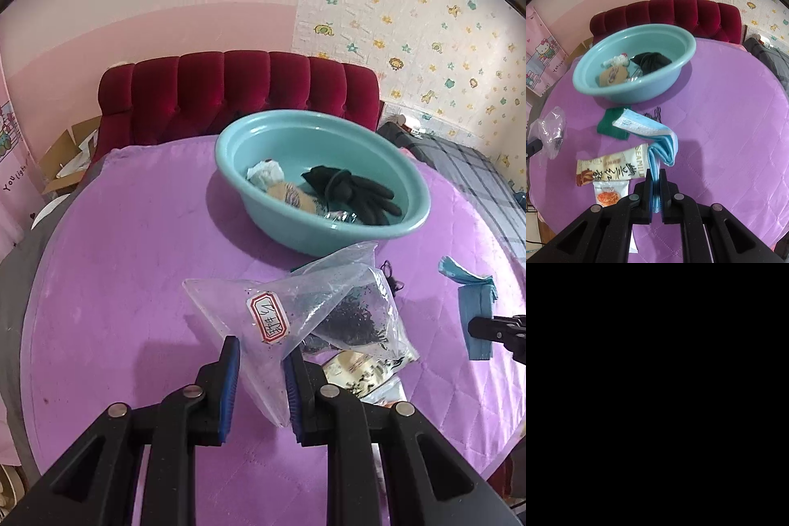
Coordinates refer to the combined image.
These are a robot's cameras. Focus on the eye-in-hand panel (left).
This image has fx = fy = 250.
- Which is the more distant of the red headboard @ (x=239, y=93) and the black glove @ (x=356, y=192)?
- the red headboard
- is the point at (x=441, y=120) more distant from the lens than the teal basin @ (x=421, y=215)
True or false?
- true
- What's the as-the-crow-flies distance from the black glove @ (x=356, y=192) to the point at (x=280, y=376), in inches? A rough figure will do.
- Just about 10 inches.
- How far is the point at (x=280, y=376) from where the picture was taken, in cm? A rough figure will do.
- The camera is 11 centimetres from the point at (x=280, y=376).
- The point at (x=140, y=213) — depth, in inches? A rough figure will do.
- It's about 12 inches away.
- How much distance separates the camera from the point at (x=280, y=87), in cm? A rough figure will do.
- Roughly 83 centimetres.
